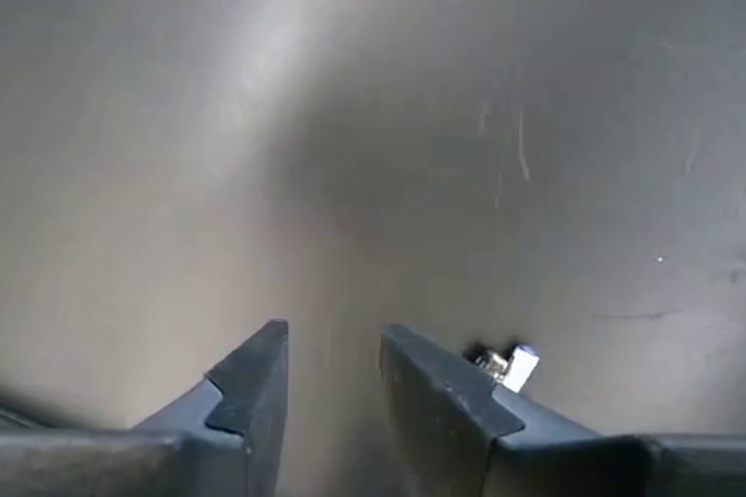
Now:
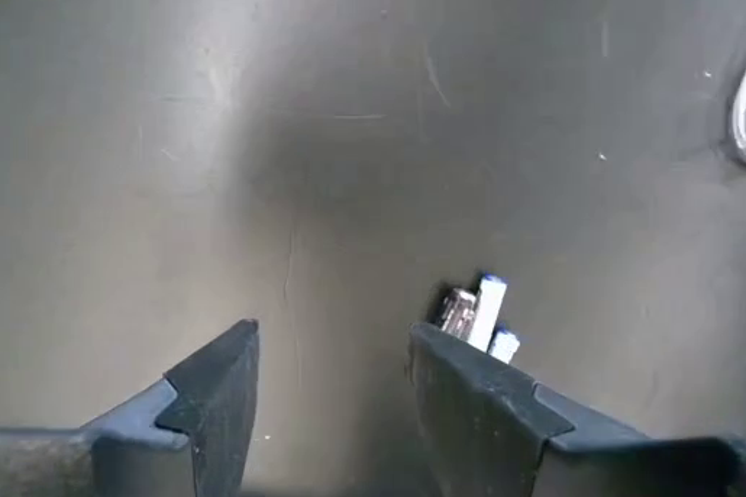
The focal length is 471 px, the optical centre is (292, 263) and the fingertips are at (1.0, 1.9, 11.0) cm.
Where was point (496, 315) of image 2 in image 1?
[522, 383]
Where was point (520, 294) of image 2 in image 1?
[549, 369]
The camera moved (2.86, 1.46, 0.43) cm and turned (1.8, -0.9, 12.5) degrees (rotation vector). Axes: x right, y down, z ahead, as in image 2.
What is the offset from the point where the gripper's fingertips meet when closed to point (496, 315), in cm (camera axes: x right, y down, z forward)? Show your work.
Same point in image 1: (522, 383)
Lens distortion: small
Corrected for the turn = (522, 383) rotated by (-1.8, 0.9, -12.5) degrees = (555, 345)
Shift in x = 555 - 496 = 59 px
Pixels from centre = 555 - 292 = 263 px
Depth = (focal length * move right - pixels from centre * move ahead) / shift = (471 * 2.86 - 263 * 0.43) / 59 = (1347.06 - 113.09) / 59 = 1233.97 / 59 = 20.9 cm
Right of the camera = (x - centre x) * depth / focal length = (496 - 292) * 20.9 / 471 = 9.1 cm
Down from the camera = (y - centre y) * depth / focal length = (315 - 263) * 20.9 / 471 = 2.3 cm
From the fingertips = (right, down, depth) - fingertips = (9.1, 2.3, 20.9) - (1.0, 1.9, 11.0) = (8.1, 0.4, 9.9) cm
If I closed now, would that point be between the fingertips? no
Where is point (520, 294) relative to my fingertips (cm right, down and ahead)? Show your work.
Same point in image 1: (549, 369)
Lens distortion: small
Corrected for the turn = (549, 369) rotated by (-1.8, 0.9, -12.5) degrees = (579, 326)
Shift in x = 579 - 520 = 59 px
Pixels from centre = 579 - 292 = 287 px
Depth = (focal length * move right - pixels from centre * move ahead) / shift = (471 * 2.86 - 287 * 0.43) / 59 = (1347.06 - 123.41) / 59 = 1223.65 / 59 = 20.7 cm
Right of the camera = (x - centre x) * depth / focal length = (520 - 292) * 20.7 / 471 = 10.0 cm
Down from the camera = (y - centre y) * depth / focal length = (294 - 263) * 20.7 / 471 = 1.4 cm
From the fingertips = (right, down, depth) - fingertips = (10.0, 1.4, 20.7) - (1.0, 1.9, 11.0) = (9.0, -0.5, 9.7) cm
If I closed now, would that point be between the fingertips? no
